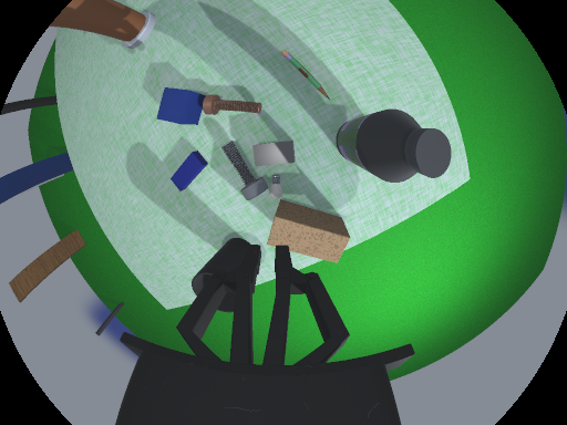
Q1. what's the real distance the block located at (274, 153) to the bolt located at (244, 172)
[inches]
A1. Somewhere around 2 in.

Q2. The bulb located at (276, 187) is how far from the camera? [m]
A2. Maybe 0.26 m.

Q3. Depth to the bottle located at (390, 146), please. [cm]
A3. The bottle located at (390, 146) sits about 11 cm away.

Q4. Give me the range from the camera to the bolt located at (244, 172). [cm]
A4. Depth: 25 cm.

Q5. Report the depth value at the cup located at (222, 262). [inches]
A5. Its depth is about 10 in.

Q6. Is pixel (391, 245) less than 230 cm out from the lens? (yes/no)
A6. Yes.

